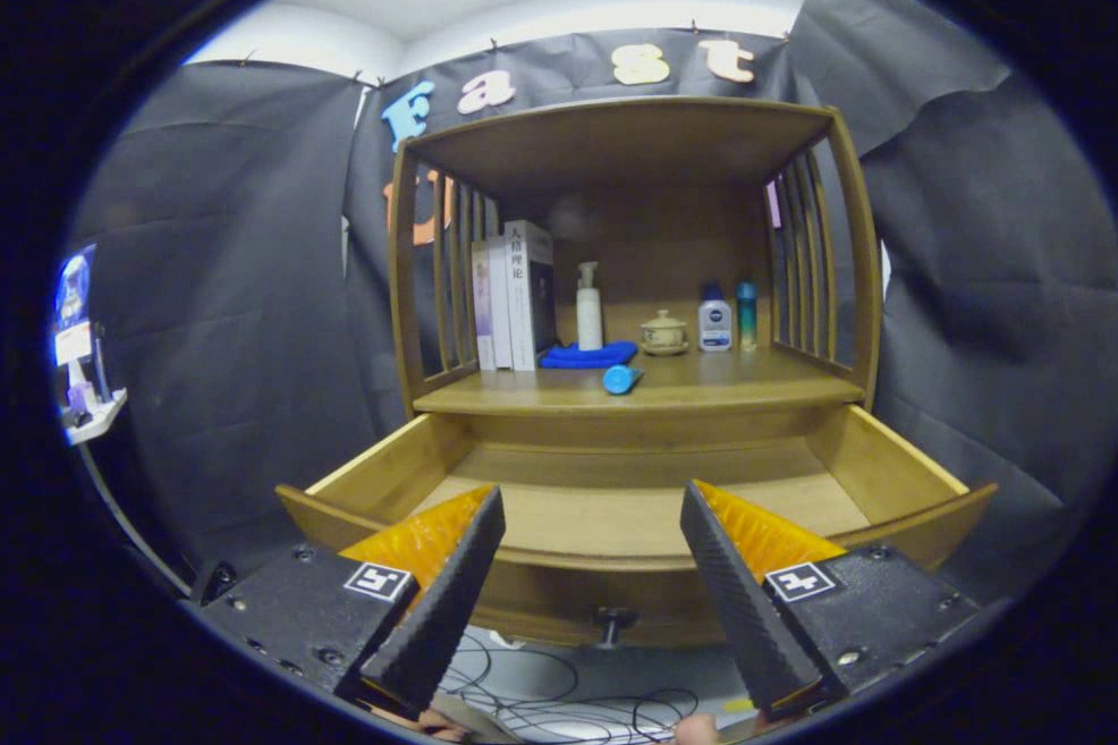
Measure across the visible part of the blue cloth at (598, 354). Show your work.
Physical size ≈ 14.7 cm
Edge pixels: (543, 356), (634, 354)
Size in the image = √((634 - 543)² + (356 - 354)²) = 91 px
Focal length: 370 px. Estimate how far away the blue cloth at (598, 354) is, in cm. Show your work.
Depth = focal length · physical size / size in the image = 370 · 14.7 / 91 = 59.8 cm
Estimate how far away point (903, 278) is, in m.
0.691
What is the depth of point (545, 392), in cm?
43.1
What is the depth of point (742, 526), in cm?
10.4
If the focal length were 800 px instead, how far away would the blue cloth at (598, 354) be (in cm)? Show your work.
Depth = focal length · physical size / size in the image = 800 · 14.7 / 91 = 129.2 cm
